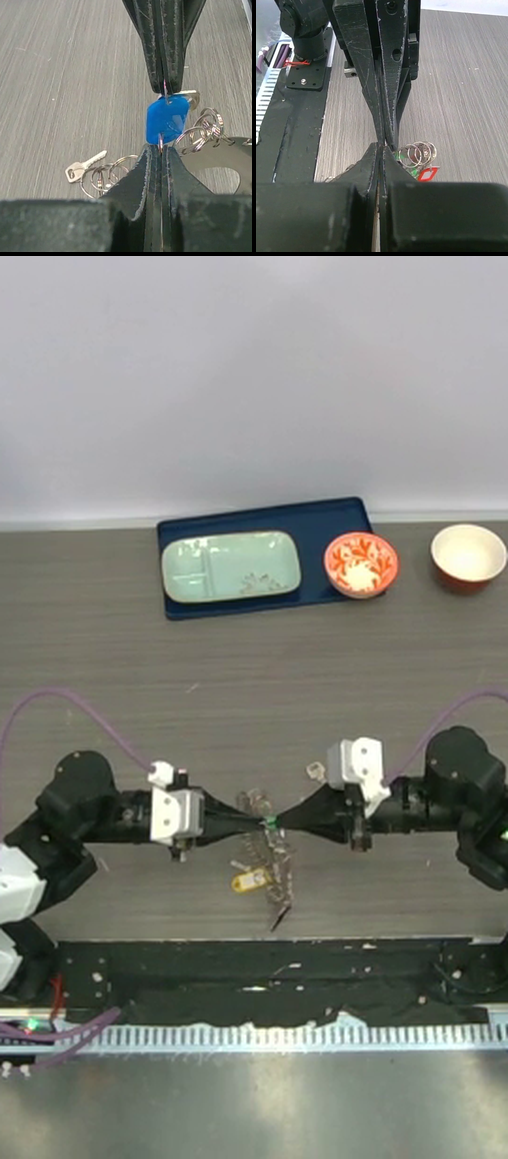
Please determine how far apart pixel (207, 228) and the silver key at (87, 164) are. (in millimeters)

319 mm

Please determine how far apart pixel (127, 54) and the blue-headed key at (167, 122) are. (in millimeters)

313 mm

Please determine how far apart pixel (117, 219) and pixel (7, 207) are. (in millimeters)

13 mm

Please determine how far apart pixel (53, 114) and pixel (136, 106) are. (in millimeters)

120 mm

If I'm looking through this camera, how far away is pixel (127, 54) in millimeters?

437 mm

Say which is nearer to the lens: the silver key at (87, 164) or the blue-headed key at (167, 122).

The blue-headed key

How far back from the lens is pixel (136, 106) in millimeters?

372 mm

